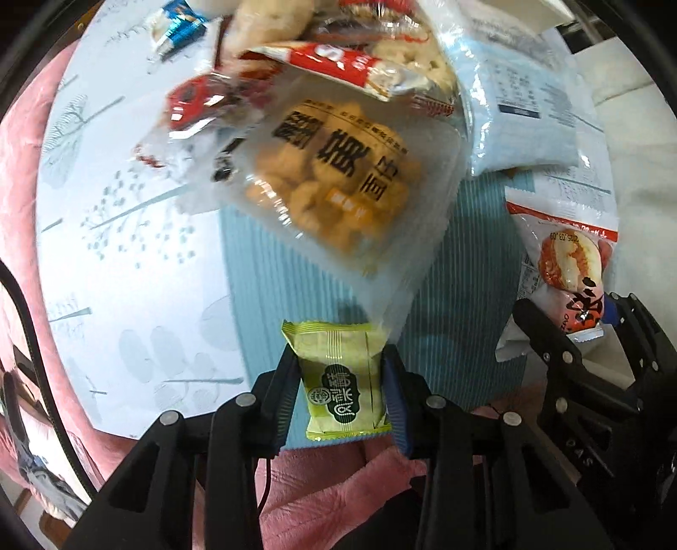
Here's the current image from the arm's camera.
depth check: the spot at (218,377) beyond the spot at (514,375)? (yes/no) no
Which object, the spot at (141,433) or the spot at (277,445), has more distance to the camera? the spot at (141,433)
I want to know how far the spot at (194,266) is from the camera. around 11.3 cm
Kindly provide the distance between the spot at (141,433) and the spot at (277,445). around 15.2 cm
At what distance from the camera does the spot at (404,243) appear? around 12.0 cm
